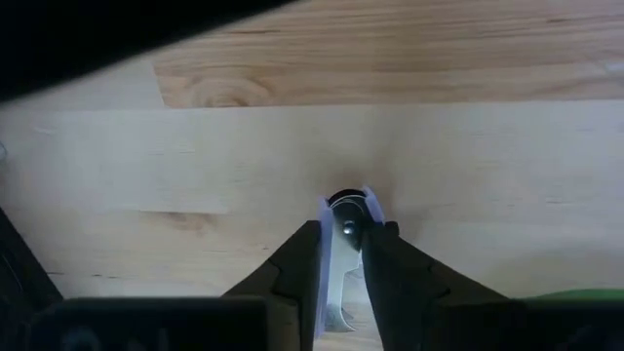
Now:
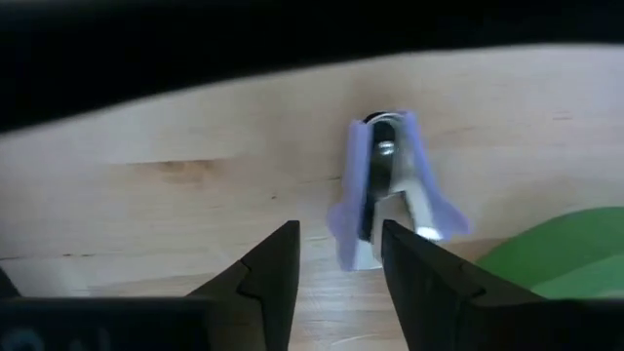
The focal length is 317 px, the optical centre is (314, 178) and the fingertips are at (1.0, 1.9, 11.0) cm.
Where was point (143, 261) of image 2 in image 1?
[156, 287]
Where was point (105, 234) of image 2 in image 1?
[126, 263]
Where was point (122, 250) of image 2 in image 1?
[139, 276]
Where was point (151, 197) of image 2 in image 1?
[161, 238]
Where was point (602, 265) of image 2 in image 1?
out of view
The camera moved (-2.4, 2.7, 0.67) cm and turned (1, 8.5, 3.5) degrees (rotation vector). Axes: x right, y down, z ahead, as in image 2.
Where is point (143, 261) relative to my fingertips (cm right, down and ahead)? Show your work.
Match in image 1: (156, 287)
Lens distortion: small
Without the rotation = (156, 287) rotated by (-1, -8.5, -3.5) degrees = (99, 315)
Parallax in y = 315 - 261 = 54 px
Pixels from centre = 315 - 178 = 137 px
Depth = (focal length · move down - pixels from centre · move ahead) / parallax = (317 · 2.7 - 137 · 0.67) / 54 = (855.9 - 91.79) / 54 = 764.11 / 54 = 14.2 cm
Right of the camera = (x - centre x) · depth / focal length = (143 - 314) · 14.2 / 317 = -7.7 cm
Down from the camera = (y - centre y) · depth / focal length = (261 - 178) · 14.2 / 317 = 3.7 cm
From the fingertips = (right, down, depth) - fingertips = (-7.7, 3.7, 14.2) - (1.0, 1.9, 11.0) = (-8.7, 1.8, 3.2) cm
Is that point where the fingertips would close? no
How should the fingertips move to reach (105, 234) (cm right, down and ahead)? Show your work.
Match in image 1: (126, 263)
Lens distortion: small
Without the rotation = (126, 263) rotated by (-1, -8.5, -3.5) degrees = (61, 293)
Parallax in y = 293 - 234 = 59 px
Pixels from centre = 293 - 178 = 115 px
Depth = (focal length · move down - pixels from centre · move ahead) / parallax = (317 · 2.7 - 115 · 0.67) / 59 = (855.9 - 77.05) / 59 = 778.85 / 59 = 13.2 cm
Right of the camera = (x - centre x) · depth / focal length = (105 - 314) · 13.2 / 317 = -8.7 cm
Down from the camera = (y - centre y) · depth / focal length = (234 - 178) · 13.2 / 317 = 2.3 cm
From the fingertips = (right, down, depth) - fingertips = (-8.7, 2.3, 13.2) - (1.0, 1.9, 11.0) = (-9.7, 0.4, 2.2) cm
Is that point where the fingertips would close? no
